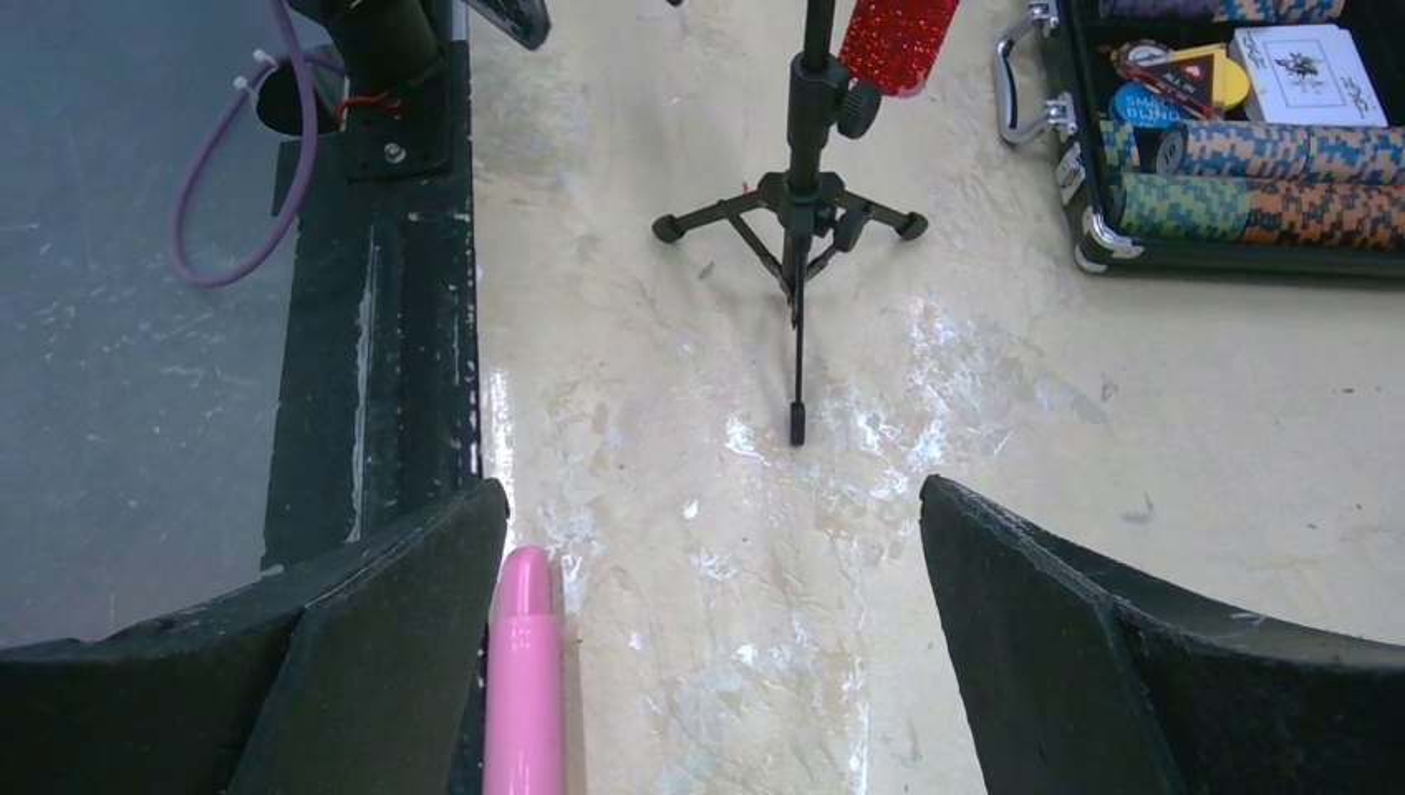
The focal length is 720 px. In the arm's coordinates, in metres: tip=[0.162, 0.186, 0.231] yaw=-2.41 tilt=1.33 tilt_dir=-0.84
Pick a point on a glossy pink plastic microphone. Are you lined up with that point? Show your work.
Glossy pink plastic microphone: pixel (524, 752)
Going straight down, the gripper lands at: (723, 693)
Offset right in the image: about -0.084 m
Offset up in the image: about -0.026 m
Image right, in the arm's axes = (cos(yaw), sin(yaw)) = (cos(-2.41), sin(-2.41)) = (-0.744, -0.668)
Image up, in the arm's axes = (-sin(yaw), cos(yaw)) = (0.668, -0.744)
Move = offset right * image right + offset up * image up = -0.084 * (-0.744, -0.668) + (-0.026) * (0.668, -0.744) = (0.045, 0.075) m
Goal = tip + move = (0.162, 0.186) + (0.045, 0.075) = (0.207, 0.261) m
Length of the move = sqrt(0.045^2 + 0.075^2) = 0.087 m
Lined up (within 0.02 m)? 0.087 >= 0.02, so no
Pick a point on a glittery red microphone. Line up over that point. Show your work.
Glittery red microphone: pixel (895, 33)
Going straight down, the gripper lands at: (723, 693)
Offset right in the image: about 0.075 m
Offset up in the image: about 0.221 m
Image right, in the arm's axes = (cos(yaw), sin(yaw)) = (cos(-2.41), sin(-2.41)) = (-0.744, -0.668)
Image up, in the arm's axes = (-sin(yaw), cos(yaw)) = (0.668, -0.744)
Move = offset right * image right + offset up * image up = 0.075 * (-0.744, -0.668) + 0.221 * (0.668, -0.744) = (0.092, -0.215) m
Goal = tip + move = (0.162, 0.186) + (0.092, -0.215) = (0.254, -0.029) m
Length of the move = sqrt(0.092^2 + (-0.215)^2) = 0.234 m
Already lined up (within 0.02 m)? 0.234 >= 0.02, so no
